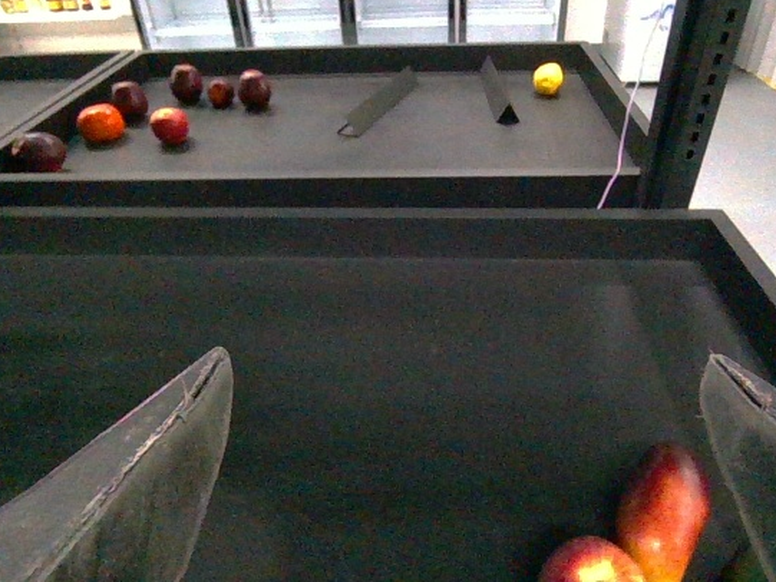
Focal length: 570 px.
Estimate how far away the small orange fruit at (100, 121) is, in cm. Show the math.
Physical size: about 7.6 cm
Edge pixels: (97, 105), (104, 142)
Size in the image = sqrt((104 - 97)^2 + (142 - 105)^2) = 38 px
Distance = focal length * physical size / size in the image = 570 * 7.6 / 38 = 114.0 cm
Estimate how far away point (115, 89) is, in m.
1.262
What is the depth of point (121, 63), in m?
1.432
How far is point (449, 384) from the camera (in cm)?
63.0
